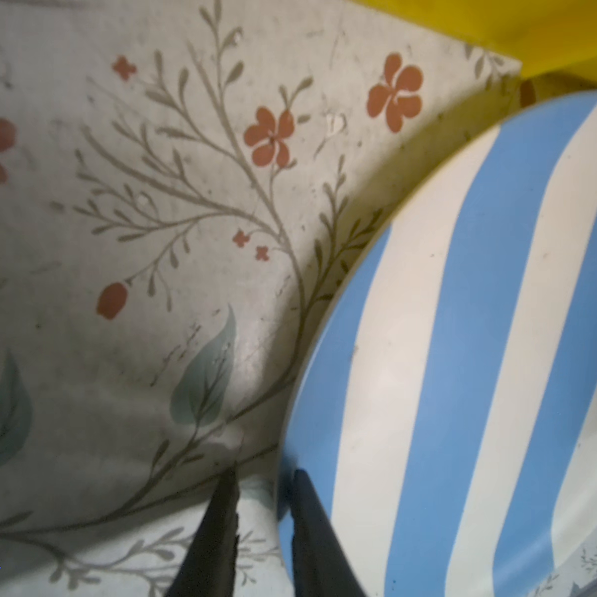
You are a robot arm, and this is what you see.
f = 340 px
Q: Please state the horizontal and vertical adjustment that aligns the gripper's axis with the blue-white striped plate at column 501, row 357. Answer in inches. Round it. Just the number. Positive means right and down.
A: [3, -1]
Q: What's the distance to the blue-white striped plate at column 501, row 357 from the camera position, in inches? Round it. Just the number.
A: 5
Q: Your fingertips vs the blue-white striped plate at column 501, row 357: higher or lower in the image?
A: lower
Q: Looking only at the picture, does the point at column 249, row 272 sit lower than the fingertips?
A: no
